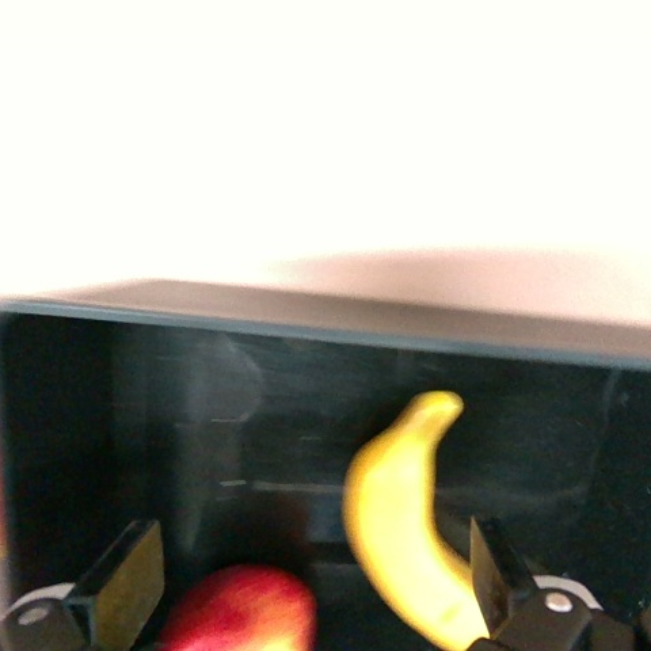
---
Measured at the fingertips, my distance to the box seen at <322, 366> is 105 millimetres.
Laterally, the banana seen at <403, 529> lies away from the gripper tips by 35 millimetres right.
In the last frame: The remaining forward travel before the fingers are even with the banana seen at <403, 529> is 90 millimetres.
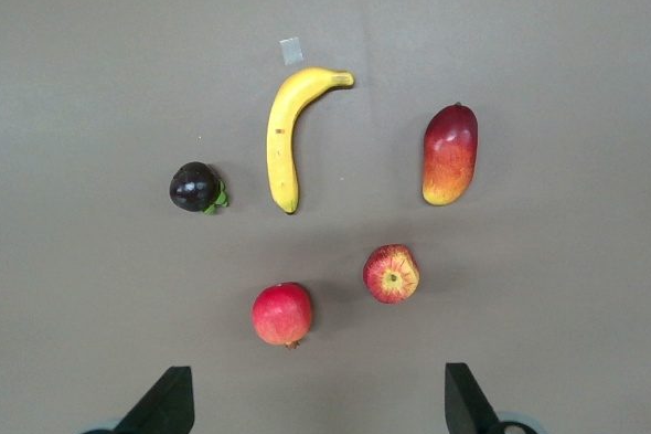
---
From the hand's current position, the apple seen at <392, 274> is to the right.
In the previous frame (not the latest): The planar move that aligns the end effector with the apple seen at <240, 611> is 44 millimetres left and 81 millimetres down.
